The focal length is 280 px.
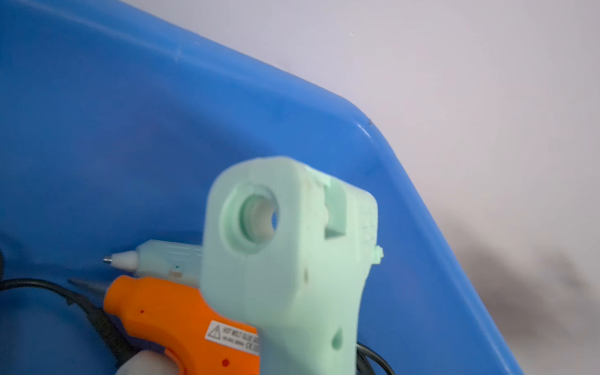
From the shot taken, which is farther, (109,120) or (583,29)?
(583,29)

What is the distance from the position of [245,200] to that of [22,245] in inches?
5.38

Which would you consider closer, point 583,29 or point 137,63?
point 137,63

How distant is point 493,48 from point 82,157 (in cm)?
23.7

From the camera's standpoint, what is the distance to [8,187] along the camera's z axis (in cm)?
10.9

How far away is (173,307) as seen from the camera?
0.136 meters

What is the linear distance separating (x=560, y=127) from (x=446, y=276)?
140 mm

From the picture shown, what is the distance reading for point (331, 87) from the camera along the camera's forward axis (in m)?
0.216

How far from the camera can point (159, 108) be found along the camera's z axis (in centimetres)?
12.2

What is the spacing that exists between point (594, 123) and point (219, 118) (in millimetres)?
260

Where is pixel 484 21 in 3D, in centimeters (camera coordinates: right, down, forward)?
(11.2, -9.2, 18.3)

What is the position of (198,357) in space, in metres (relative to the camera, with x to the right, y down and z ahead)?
(-0.048, 0.076, 0.124)

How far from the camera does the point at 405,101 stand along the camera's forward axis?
0.711 ft

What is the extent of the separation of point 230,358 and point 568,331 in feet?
1.592

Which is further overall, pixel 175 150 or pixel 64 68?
pixel 175 150

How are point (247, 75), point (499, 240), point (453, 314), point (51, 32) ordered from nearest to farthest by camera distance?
point (51, 32) → point (247, 75) → point (453, 314) → point (499, 240)

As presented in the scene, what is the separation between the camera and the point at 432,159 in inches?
9.56

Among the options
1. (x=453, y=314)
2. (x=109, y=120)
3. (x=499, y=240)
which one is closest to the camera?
(x=109, y=120)

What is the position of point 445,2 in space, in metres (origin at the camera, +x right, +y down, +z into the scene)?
(0.086, -0.101, 0.180)

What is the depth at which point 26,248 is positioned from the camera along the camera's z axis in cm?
12.9

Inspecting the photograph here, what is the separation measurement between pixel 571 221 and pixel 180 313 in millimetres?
340

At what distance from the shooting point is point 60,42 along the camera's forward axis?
0.093m

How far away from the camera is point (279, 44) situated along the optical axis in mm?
203
